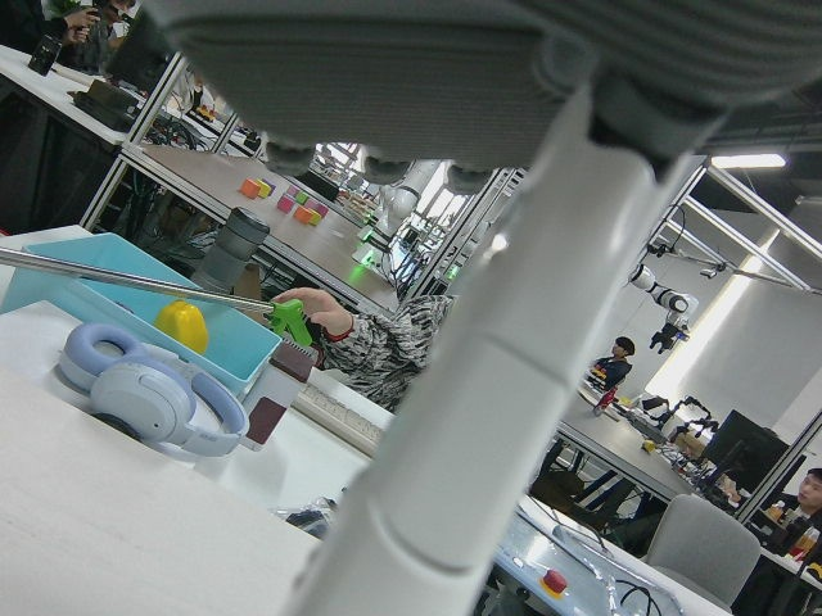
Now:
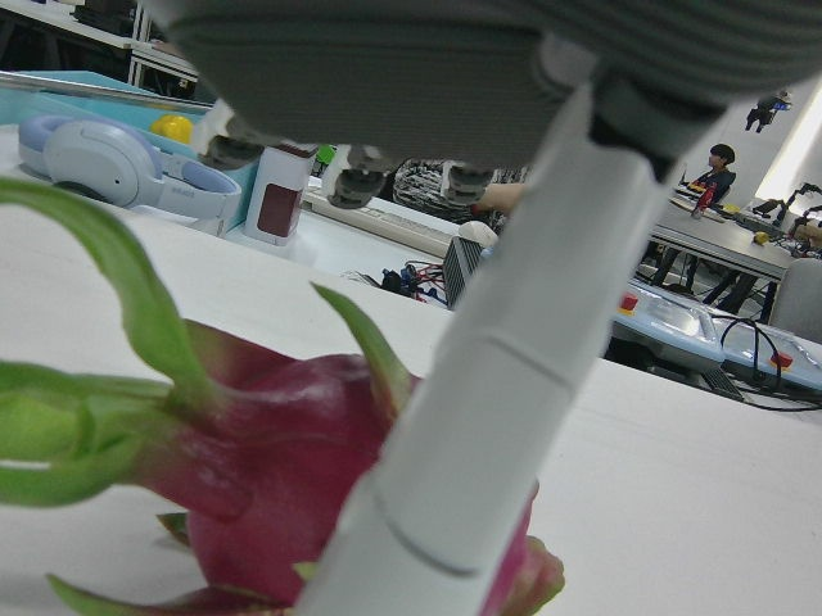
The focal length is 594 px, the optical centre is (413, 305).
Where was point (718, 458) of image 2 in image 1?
out of view
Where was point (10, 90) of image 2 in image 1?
[52, 271]
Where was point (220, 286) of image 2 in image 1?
[240, 570]
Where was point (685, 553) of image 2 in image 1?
out of view
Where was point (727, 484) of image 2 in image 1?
out of view
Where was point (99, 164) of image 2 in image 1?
[145, 409]
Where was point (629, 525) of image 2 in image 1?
out of view
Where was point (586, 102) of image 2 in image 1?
on the gripper
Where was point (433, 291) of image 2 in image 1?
hidden
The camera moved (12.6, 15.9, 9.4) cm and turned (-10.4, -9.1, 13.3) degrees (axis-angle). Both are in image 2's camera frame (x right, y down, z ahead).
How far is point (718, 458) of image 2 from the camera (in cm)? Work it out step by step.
Match in image 1: out of view, so can't triangulate
Depth ≈ 45.8 cm
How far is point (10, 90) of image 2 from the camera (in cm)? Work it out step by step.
Match in image 1: (52, 271)
Lens distortion: small
Corrected for the turn = (52, 271) rotated by (10.4, 9.1, -13.3) degrees = (156, 238)
Parallax in y = 238 - 90 = 148 px
Pixels from centre = 238 - 305 = -67 px
Depth = (focal length × move down - pixels from centre × move ahead) / parallax = (594 × 15.9 - (-67) × 9.4) / 148 = (9444.6 - (-629.8)) / 148 = 10074.4 / 148 = 68.1 cm
